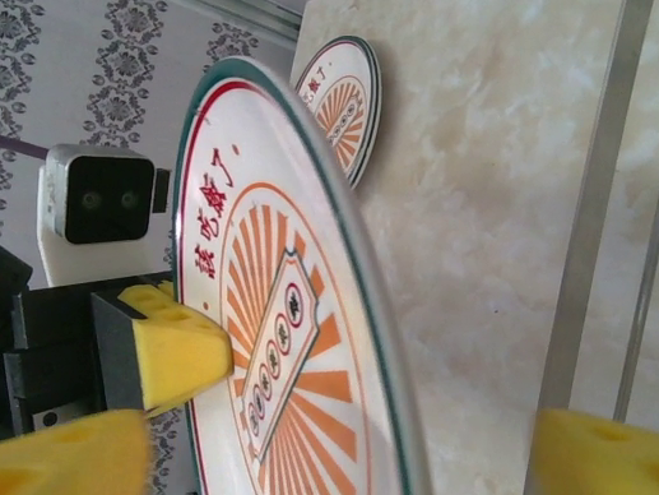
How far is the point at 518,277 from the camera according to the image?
311 mm

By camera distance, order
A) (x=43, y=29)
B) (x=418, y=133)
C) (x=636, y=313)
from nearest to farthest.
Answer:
1. (x=636, y=313)
2. (x=418, y=133)
3. (x=43, y=29)

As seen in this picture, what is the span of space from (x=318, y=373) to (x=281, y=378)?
28 mm

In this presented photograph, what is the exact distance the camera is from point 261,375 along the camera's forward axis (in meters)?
0.160

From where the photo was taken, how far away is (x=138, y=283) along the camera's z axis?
235 millimetres

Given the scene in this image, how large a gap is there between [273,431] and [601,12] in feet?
0.972

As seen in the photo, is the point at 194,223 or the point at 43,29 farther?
the point at 43,29

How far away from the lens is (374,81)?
444 millimetres

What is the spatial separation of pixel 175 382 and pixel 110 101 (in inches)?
22.48

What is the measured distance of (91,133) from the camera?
64.8 centimetres

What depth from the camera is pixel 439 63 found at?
1.358 feet

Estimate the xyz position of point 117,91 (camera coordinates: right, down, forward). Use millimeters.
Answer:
(-276, -204, 654)

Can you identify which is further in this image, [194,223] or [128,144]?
[128,144]

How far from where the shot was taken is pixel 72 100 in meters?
0.630

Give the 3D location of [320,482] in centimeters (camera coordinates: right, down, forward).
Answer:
(-0.2, 5.8, 12.4)

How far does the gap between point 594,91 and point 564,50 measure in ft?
0.133

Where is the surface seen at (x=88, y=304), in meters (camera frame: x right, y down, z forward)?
(-0.108, 0.025, 0.225)

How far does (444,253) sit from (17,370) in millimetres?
275

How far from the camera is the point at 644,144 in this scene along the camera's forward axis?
10.08 inches

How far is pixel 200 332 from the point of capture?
0.188 m

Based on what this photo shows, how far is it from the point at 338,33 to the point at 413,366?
39.9cm

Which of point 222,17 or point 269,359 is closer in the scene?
point 269,359

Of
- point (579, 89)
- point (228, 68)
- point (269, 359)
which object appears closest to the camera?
point (228, 68)
